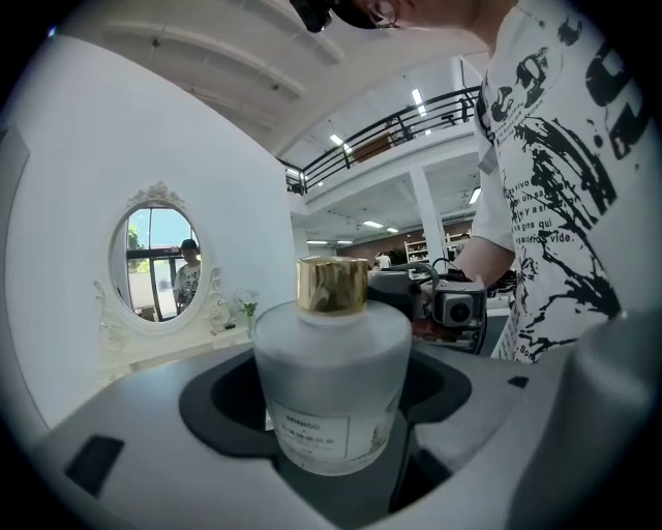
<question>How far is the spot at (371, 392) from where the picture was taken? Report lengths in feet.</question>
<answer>around 0.2 feet</answer>
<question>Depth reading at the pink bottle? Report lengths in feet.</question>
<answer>This image doesn't seem to have a pink bottle in it.</answer>
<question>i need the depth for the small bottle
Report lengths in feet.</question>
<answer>around 0.2 feet</answer>
